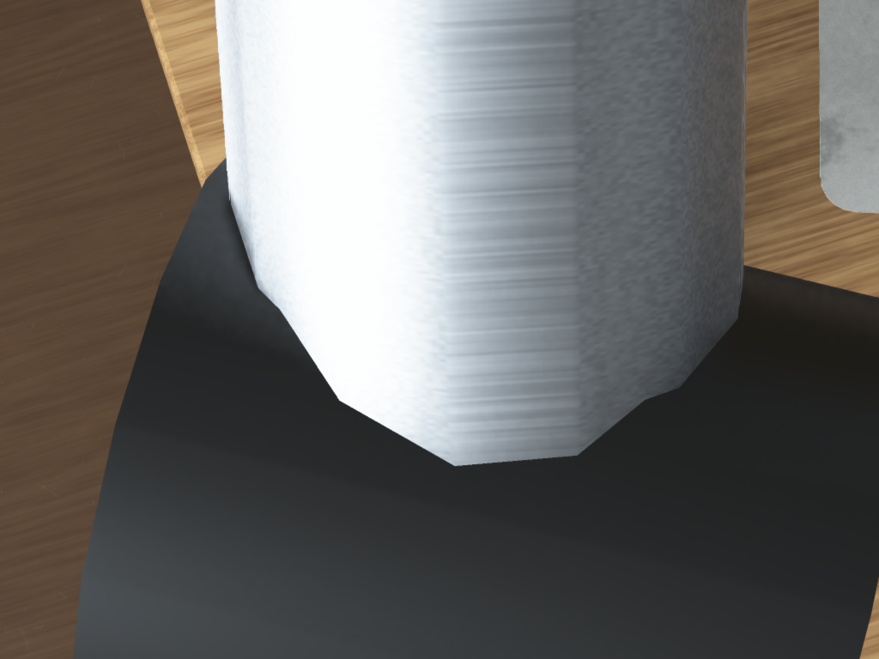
As far as I can tell, the surface at 444,304 is 0.280 metres from the camera.
A straight line from the surface at 294,224 to the surface at 651,241 would be 0.041 metres long.
Relative to the camera, the surface at 606,447 sits at a depth of 0.289 metres.
The z-distance from the camera to the surface at 294,224 is 0.286 metres.
